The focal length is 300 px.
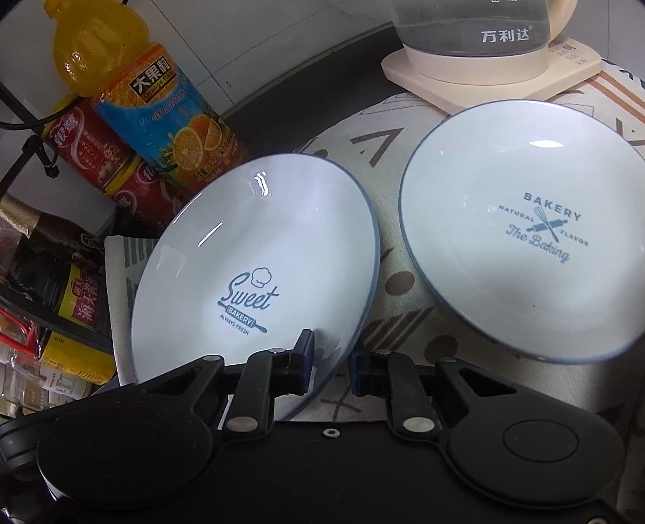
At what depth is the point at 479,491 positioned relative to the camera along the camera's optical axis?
36 mm

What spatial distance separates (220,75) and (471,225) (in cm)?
27.6

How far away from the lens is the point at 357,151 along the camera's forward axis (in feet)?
0.73

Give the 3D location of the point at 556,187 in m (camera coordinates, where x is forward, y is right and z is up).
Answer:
(0.145, 0.140, 0.051)

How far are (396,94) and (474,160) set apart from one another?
0.395 feet

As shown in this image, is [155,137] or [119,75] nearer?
[119,75]

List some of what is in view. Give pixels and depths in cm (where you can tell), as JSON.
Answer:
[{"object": "patterned cloth", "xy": [403, 282], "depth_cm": 16.3}, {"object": "orange juice bottle", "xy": [161, 120], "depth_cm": 18.6}, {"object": "glass kettle", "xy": [476, 36]}]

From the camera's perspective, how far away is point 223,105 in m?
0.28

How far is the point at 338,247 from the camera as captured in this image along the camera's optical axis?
0.562 ft

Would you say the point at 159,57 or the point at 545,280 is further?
the point at 159,57

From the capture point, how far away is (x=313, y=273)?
0.596 ft

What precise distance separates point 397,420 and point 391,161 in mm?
185

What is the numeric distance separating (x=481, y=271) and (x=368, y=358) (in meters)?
0.09

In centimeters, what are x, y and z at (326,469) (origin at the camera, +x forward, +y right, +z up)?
(4.6, -0.1, -3.6)

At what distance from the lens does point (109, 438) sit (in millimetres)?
42

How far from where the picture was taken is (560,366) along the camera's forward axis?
4.21 inches

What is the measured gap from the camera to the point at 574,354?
0.296ft
